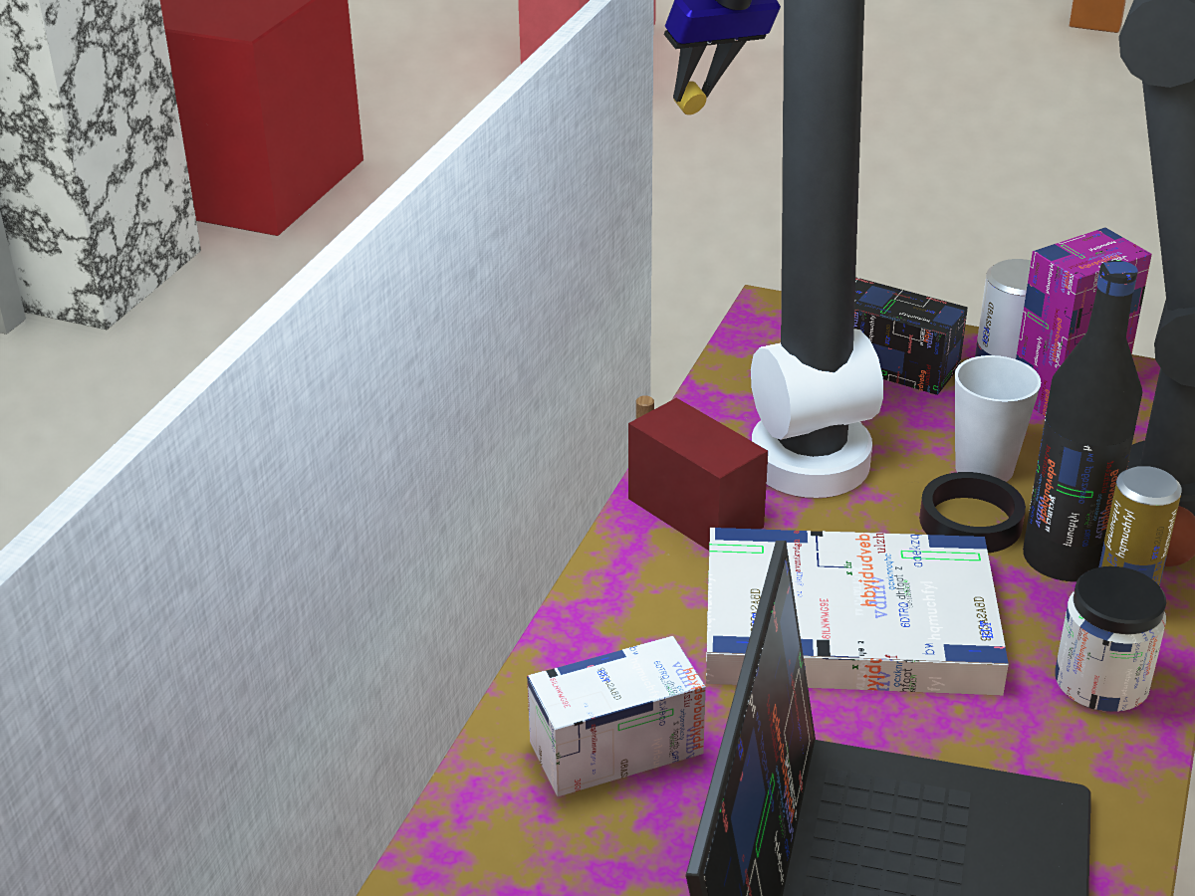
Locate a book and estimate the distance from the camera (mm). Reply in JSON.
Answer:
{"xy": [864, 608], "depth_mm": 1462}

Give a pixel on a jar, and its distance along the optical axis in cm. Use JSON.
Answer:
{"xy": [1110, 638], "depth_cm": 135.8}

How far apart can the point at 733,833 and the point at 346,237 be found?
54.6cm

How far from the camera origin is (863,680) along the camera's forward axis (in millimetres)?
1425

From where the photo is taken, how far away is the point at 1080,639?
4.516ft

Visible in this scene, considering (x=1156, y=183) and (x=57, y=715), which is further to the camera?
(x=1156, y=183)

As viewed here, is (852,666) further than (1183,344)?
No

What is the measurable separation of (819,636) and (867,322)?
1.543 ft

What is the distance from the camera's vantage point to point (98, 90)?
3034 millimetres

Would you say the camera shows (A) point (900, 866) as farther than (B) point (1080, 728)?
No

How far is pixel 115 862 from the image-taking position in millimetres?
1161

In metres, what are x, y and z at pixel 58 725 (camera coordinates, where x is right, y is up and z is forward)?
(-0.336, -0.173, 1.064)

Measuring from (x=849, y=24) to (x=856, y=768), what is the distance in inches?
24.21

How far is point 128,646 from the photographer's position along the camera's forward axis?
1.12 metres

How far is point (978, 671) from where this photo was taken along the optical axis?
141.1 cm

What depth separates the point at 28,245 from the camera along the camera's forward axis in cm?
316.2

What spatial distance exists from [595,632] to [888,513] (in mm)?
326

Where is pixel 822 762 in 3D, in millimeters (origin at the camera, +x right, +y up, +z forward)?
(177, -248, 1348)

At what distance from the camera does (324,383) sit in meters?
1.31
